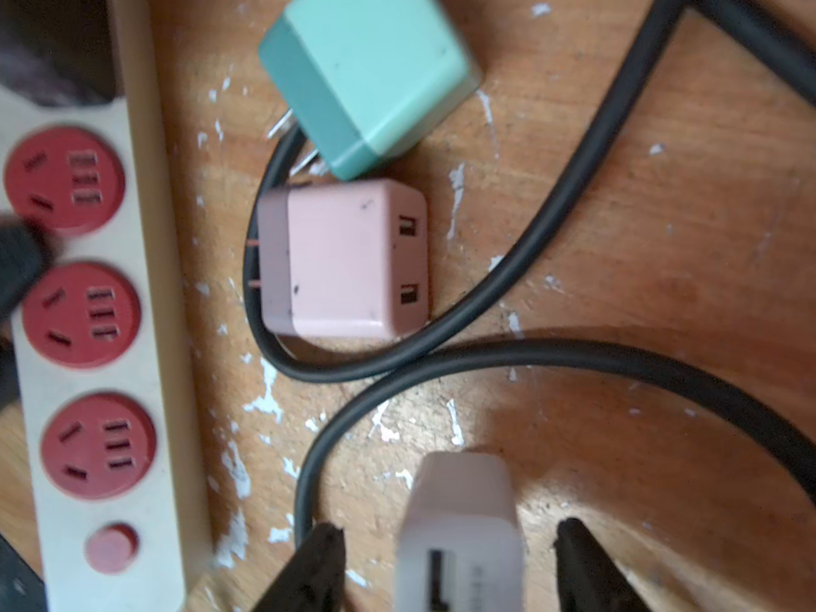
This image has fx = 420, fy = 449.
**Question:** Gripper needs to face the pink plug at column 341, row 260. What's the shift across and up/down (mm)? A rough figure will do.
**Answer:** left: 30mm / up: 47mm

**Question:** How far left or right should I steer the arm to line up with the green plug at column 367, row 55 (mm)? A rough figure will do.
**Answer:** left: 21mm

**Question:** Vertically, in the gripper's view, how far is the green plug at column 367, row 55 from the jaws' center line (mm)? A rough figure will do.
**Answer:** up: 93mm

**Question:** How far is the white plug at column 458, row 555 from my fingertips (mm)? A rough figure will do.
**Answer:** approx. 12mm

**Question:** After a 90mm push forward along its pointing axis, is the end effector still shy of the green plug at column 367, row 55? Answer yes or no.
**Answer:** no

